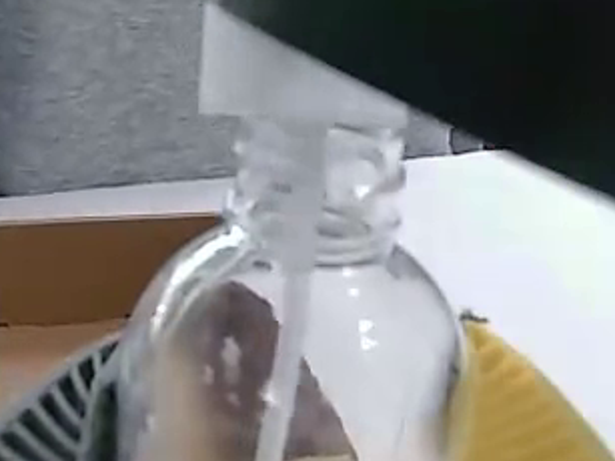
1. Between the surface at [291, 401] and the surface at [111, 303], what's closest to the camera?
the surface at [291, 401]
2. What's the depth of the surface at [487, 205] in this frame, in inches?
about 21.3 inches
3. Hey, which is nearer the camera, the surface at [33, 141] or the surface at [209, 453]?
the surface at [209, 453]
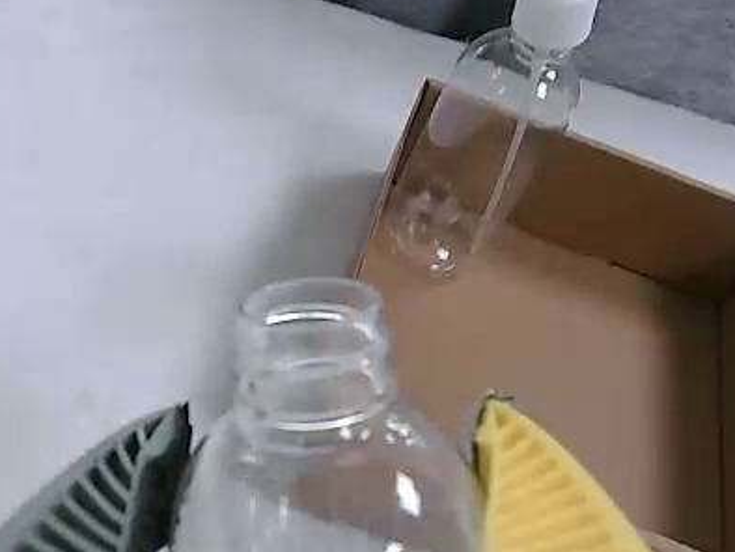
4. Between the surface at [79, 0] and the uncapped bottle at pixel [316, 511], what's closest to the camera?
the uncapped bottle at pixel [316, 511]
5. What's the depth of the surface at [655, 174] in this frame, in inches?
about 12.5 inches
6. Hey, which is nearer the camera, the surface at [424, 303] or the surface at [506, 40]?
the surface at [506, 40]
